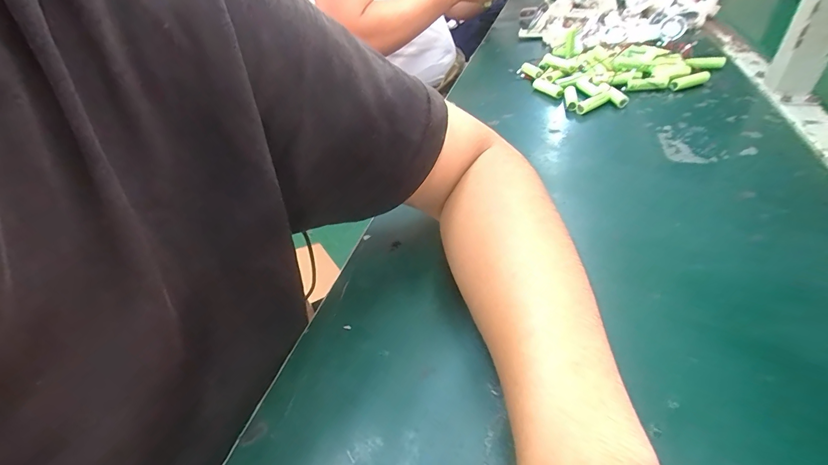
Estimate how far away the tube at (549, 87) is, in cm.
53.7
